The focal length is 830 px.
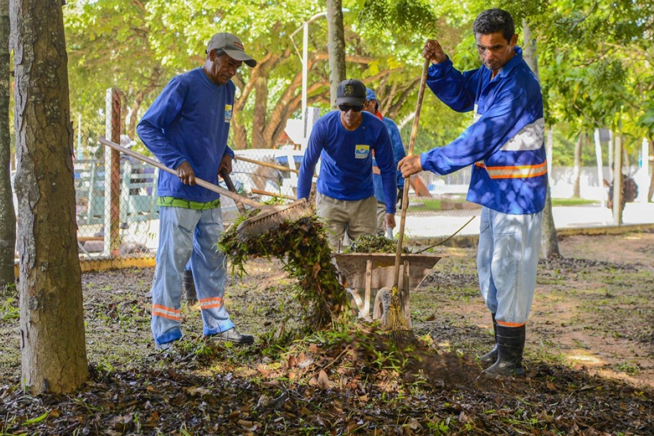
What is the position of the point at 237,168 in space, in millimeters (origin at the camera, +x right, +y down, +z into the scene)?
(-1636, -908, 15204)

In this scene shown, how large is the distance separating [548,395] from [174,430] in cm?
237

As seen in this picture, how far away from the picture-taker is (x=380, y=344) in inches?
193

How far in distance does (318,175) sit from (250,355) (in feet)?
7.91

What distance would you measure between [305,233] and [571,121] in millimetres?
10286

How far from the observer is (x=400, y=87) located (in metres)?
26.1

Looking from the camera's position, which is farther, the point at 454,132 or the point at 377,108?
the point at 454,132

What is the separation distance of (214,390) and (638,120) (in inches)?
513

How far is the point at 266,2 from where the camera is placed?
68.1 ft

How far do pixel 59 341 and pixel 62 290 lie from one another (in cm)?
24

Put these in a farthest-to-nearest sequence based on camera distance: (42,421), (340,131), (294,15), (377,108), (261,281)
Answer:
1. (294,15)
2. (261,281)
3. (377,108)
4. (340,131)
5. (42,421)

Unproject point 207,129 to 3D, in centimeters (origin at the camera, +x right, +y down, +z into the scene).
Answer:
(-82, -60, 567)

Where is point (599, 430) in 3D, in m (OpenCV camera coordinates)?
(1.43, 1.12, 4.34)

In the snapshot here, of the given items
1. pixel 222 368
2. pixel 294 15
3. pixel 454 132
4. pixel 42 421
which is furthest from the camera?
pixel 454 132

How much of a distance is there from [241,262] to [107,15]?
2043cm

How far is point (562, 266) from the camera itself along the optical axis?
40.5 ft

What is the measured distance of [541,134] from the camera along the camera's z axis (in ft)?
17.1

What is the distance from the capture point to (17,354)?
18.4 feet

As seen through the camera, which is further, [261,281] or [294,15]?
[294,15]

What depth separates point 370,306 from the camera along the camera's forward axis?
243 inches

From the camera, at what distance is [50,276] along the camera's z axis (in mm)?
3801

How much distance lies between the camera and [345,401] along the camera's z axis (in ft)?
13.5

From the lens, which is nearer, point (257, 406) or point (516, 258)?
point (257, 406)
